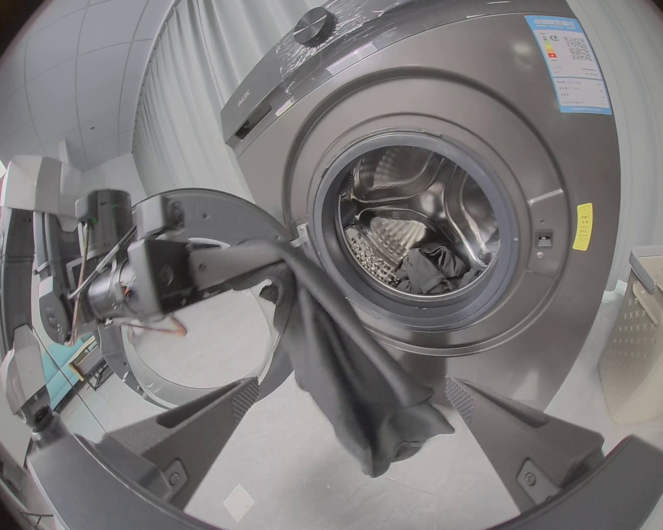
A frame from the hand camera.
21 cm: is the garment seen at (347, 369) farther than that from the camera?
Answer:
no
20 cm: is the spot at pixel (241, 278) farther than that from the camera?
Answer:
no
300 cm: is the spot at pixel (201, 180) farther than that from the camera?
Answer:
no
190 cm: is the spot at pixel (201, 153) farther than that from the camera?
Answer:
no
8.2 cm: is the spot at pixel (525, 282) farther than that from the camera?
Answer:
yes
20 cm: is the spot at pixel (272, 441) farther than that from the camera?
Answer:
yes
